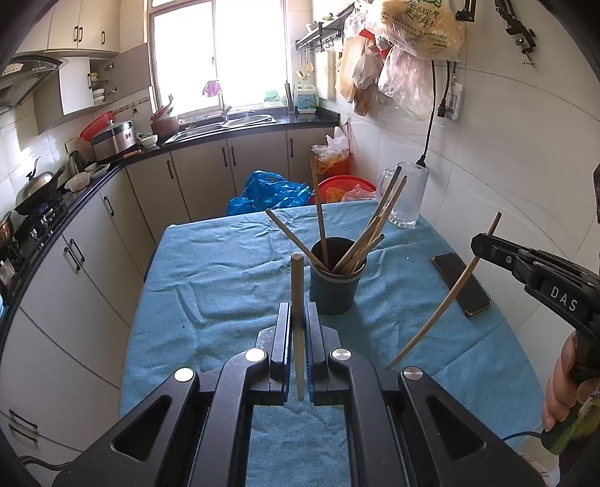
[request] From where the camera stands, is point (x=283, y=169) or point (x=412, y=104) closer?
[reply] point (x=412, y=104)
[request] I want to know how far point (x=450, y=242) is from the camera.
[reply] 0.624 m
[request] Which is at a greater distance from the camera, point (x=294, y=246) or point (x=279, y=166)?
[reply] point (x=279, y=166)
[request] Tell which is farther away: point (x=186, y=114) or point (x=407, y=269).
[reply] point (x=186, y=114)
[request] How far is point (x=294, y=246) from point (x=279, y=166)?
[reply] 1.068 m
